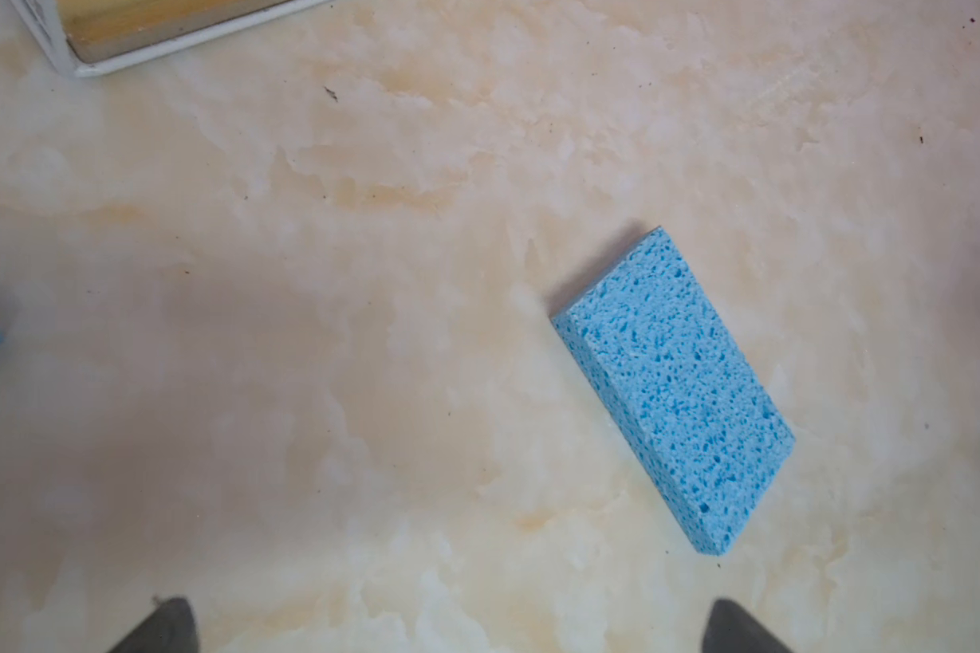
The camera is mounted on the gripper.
Which direction in the picture, left or right, would the blue sponge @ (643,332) travel if it were pushed directly away from the gripper?
Answer: right
Relative to the gripper in the camera image, which side does the blue sponge leave unoccupied, right or left?
Answer: left
